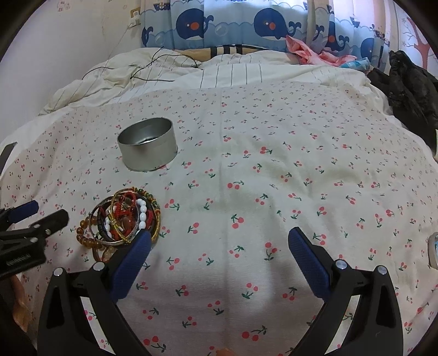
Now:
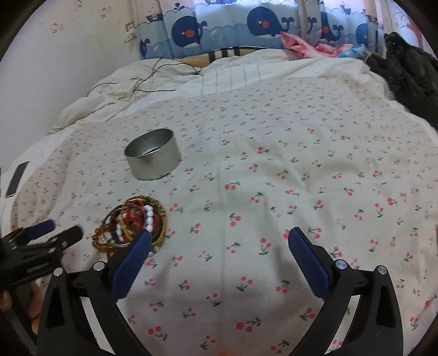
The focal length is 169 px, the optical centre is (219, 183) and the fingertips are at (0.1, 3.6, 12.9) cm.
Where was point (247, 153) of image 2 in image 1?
[249, 152]
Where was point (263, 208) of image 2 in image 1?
[268, 211]
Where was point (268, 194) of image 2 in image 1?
[273, 197]
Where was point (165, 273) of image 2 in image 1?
[159, 276]
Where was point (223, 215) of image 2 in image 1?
[225, 216]
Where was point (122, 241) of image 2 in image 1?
[110, 237]
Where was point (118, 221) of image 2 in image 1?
[108, 215]
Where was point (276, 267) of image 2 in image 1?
[282, 273]
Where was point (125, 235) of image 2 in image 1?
[115, 231]
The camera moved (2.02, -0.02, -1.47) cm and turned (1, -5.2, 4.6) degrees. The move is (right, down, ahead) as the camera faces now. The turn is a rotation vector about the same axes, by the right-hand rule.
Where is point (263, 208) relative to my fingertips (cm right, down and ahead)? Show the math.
Match in image 1: (268, 211)
Lens distortion: small
Without the rotation = (268, 211) rotated by (-1, 5.2, -4.6) degrees = (288, 210)
Shift in x = 288 - 263 = 25 px
Pixels from centre = 288 - 219 = 69 px
Depth = (focal length * move right - pixels from centre * move ahead) / shift = (169 * 2.02 - 69 * (-1.47)) / 25 = (341.38 - (-101.43)) / 25 = 442.81 / 25 = 17.7 cm
Right of the camera = (x - centre x) * depth / focal length = (263 - 219) * 17.7 / 169 = 4.6 cm
Down from the camera = (y - centre y) * depth / focal length = (208 - 183) * 17.7 / 169 = 2.6 cm
From the fingertips = (right, down, depth) - fingertips = (4.6, 2.6, 17.7) - (0.1, 3.6, 12.9) = (4.5, -1.0, 4.8) cm
Is that point where the fingertips would close? no
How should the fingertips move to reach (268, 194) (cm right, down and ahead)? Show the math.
Match in image 1: (273, 197)
Lens distortion: small
Without the rotation = (273, 197) rotated by (-1, 5.2, -4.6) degrees = (292, 195)
Shift in x = 292 - 268 = 24 px
Pixels from centre = 292 - 219 = 73 px
Depth = (focal length * move right - pixels from centre * move ahead) / shift = (169 * 2.02 - 73 * (-1.47)) / 24 = (341.38 - (-107.31)) / 24 = 448.69 / 24 = 18.7 cm
Right of the camera = (x - centre x) * depth / focal length = (268 - 219) * 18.7 / 169 = 5.4 cm
Down from the camera = (y - centre y) * depth / focal length = (194 - 183) * 18.7 / 169 = 1.2 cm
From the fingertips = (right, down, depth) - fingertips = (5.4, 1.2, 18.7) - (0.1, 3.6, 12.9) = (5.3, -2.4, 5.8) cm
Is that point where the fingertips would close? no
